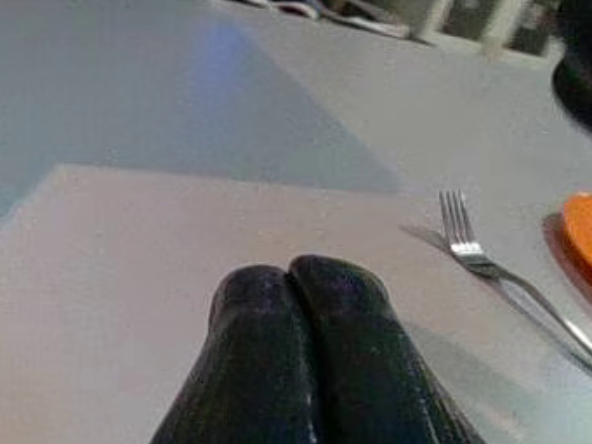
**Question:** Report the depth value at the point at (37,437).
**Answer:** 19.9 centimetres.

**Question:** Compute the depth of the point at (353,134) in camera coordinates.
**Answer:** 53.1 centimetres.

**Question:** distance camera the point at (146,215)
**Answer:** 32.7 centimetres.

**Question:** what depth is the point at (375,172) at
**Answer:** 47.8 centimetres.

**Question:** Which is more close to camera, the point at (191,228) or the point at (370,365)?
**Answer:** The point at (370,365).

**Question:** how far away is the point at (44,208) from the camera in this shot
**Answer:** 30.0 centimetres.

